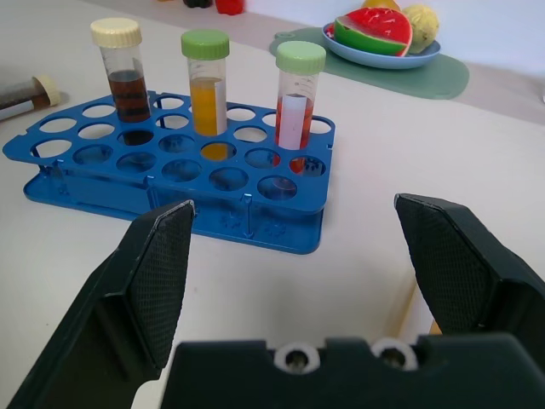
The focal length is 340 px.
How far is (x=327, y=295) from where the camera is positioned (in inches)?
8.59

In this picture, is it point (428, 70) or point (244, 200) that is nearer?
point (244, 200)

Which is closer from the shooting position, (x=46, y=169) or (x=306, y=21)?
(x=46, y=169)

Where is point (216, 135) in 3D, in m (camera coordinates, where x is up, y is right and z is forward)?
(0.058, -0.043, 0.278)

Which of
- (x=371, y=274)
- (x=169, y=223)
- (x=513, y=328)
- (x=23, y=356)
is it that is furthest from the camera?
(x=371, y=274)

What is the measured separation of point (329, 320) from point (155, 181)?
145 mm

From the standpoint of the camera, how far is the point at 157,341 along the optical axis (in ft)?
0.23

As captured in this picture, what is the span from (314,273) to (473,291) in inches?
6.52

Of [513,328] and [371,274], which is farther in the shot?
[371,274]

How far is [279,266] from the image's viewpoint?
0.23m

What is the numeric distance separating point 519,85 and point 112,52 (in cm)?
57.6

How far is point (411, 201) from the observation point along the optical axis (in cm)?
9.4

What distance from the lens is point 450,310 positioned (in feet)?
0.25

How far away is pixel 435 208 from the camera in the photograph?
0.269 ft

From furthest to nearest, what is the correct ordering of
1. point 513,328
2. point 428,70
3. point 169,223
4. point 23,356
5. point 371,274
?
point 428,70 → point 371,274 → point 23,356 → point 169,223 → point 513,328

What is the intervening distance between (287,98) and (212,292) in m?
0.14

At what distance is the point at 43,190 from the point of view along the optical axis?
0.27 metres

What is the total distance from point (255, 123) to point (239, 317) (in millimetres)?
166

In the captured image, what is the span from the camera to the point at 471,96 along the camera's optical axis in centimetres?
47.6

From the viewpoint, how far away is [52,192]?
267 mm

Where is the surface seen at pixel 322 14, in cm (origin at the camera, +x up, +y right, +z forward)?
(35.5, 9.9, 62.7)

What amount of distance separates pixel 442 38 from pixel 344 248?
0.50 m

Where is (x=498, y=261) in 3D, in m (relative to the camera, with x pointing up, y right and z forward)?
(-0.011, 0.044, 0.064)
